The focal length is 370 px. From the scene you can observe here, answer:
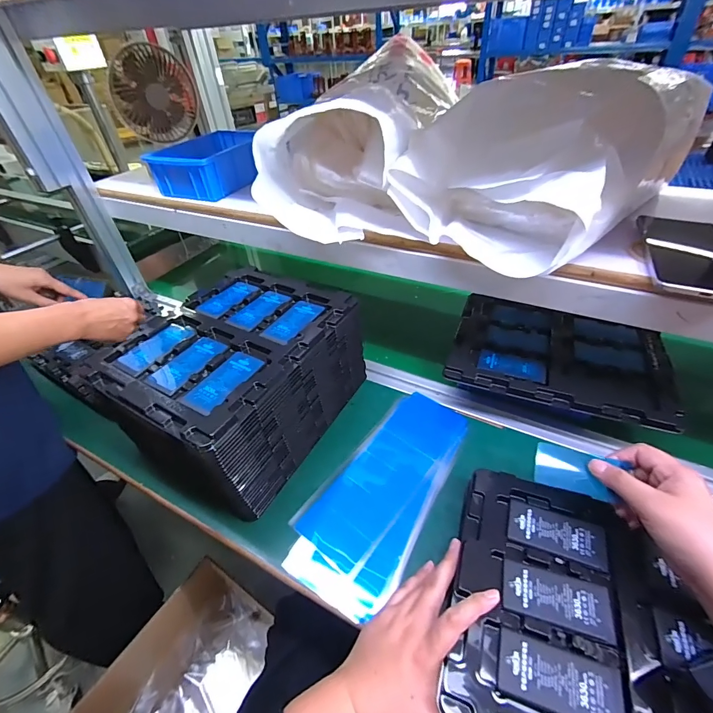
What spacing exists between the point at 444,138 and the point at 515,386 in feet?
1.05

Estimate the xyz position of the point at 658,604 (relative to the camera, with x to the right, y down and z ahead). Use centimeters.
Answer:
(26.4, 21.7, 32.2)

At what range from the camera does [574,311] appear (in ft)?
1.35

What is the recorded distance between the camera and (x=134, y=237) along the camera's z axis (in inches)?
37.41

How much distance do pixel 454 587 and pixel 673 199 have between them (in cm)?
57.8

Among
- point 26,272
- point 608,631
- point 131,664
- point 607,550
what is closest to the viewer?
point 608,631

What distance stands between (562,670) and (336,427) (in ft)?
1.13

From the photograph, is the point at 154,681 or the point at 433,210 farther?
the point at 154,681

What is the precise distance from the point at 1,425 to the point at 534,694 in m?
0.65

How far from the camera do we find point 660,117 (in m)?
0.37

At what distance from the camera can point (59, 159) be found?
644 mm

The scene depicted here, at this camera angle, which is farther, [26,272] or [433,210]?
[26,272]

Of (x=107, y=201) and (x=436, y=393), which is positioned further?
(x=107, y=201)

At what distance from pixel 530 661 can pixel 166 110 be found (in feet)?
3.10

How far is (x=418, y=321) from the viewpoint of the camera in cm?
77.6

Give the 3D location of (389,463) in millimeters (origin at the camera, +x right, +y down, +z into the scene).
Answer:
(44, 143, 493)

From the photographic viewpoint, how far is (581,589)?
1.093 ft

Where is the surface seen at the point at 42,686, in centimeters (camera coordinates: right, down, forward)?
(-71.2, 74.8, 83.6)

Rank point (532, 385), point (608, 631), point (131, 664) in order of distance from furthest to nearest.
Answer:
point (131, 664) > point (532, 385) > point (608, 631)

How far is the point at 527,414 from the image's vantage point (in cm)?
53.0

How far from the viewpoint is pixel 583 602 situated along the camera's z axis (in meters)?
0.32

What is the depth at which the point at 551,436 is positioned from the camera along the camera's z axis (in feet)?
1.66

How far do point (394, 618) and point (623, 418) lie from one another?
1.142 feet
